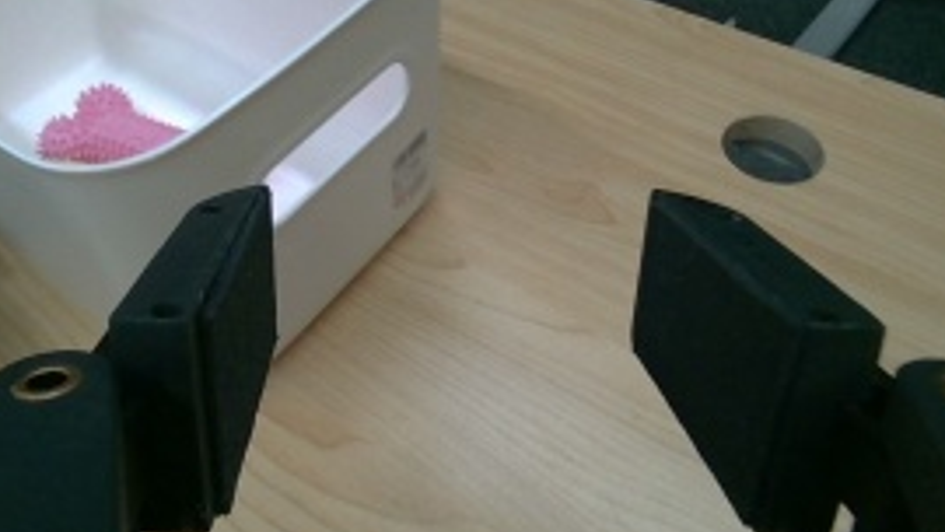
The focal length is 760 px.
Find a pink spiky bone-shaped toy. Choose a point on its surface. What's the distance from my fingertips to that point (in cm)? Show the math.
Where the fingertips would meet: pixel (454, 264), depth ~ 11.2 cm
Pink spiky bone-shaped toy: pixel (103, 134), depth ~ 38.4 cm
Forward = object depth - fingertip depth = 38.4 - 11.2 = 27.2 cm
Right of the fingertips ~ -15.6 cm
Down from the fingertips ~ -5.0 cm
Straight-line distance = sqrt(forward**2 + right**2 + down**2) = sqrt(27.2**2 + (-15.6)**2 + (-5.0)**2) = 31.8 cm
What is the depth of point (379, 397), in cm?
31.8
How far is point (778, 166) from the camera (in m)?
0.40
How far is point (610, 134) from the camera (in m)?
0.41
